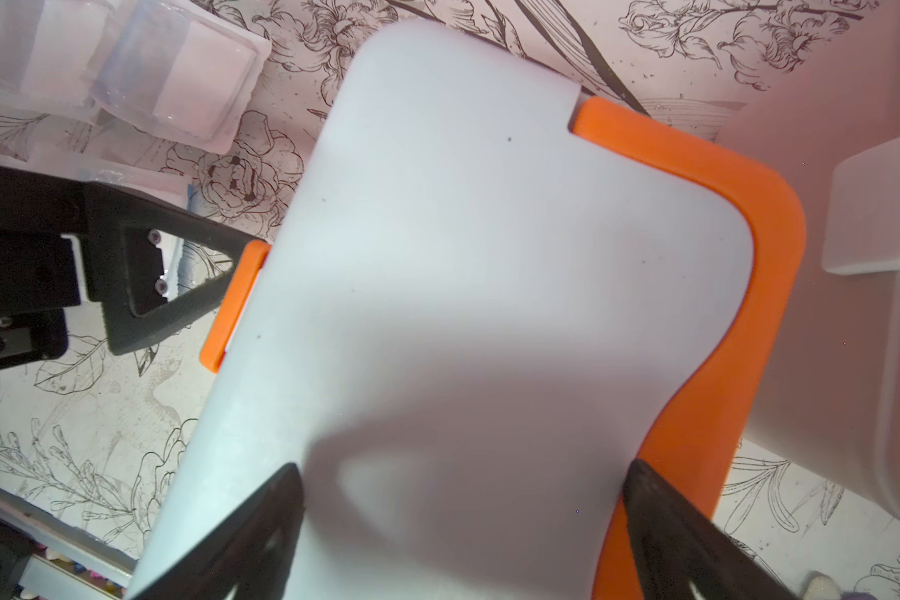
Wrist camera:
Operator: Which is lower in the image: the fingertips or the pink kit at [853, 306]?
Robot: The fingertips are lower in the image.
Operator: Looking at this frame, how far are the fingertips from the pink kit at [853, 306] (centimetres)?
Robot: About 17.0 cm from the pink kit at [853, 306].
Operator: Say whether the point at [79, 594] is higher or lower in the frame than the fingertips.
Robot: The point at [79, 594] is lower in the frame.
